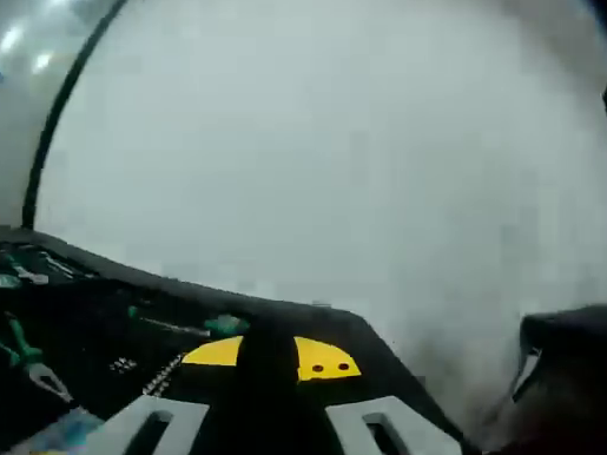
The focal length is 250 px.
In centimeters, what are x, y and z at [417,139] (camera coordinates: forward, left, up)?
(58.6, -31.0, 22.9)

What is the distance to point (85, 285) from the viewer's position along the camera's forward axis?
0.251 meters

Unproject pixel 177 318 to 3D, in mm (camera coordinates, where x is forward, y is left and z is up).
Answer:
(265, 153, -115)

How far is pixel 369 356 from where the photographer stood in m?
0.299

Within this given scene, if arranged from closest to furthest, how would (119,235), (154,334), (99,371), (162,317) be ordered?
(99,371)
(154,334)
(162,317)
(119,235)

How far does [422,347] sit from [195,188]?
2.442ft

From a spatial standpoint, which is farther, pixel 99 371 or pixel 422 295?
pixel 422 295

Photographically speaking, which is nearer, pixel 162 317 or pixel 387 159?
pixel 162 317

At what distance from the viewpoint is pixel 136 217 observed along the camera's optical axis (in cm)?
56.9

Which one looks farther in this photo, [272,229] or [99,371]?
[272,229]

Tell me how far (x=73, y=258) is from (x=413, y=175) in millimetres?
869

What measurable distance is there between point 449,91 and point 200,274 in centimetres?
88.9

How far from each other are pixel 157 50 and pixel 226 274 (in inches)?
31.16

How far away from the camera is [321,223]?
0.579 m

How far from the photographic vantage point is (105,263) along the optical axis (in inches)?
18.50

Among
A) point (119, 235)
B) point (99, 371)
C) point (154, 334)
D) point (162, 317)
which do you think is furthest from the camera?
point (119, 235)

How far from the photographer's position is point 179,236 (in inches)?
22.45

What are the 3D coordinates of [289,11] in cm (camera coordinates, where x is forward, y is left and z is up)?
(59.4, 1.7, 71.5)

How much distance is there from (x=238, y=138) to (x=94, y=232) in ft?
1.739

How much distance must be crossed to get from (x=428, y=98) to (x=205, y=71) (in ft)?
2.142

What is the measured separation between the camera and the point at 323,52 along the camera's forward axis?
0.589 m

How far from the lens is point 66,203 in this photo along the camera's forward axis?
0.563 metres

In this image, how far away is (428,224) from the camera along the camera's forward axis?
0.584m
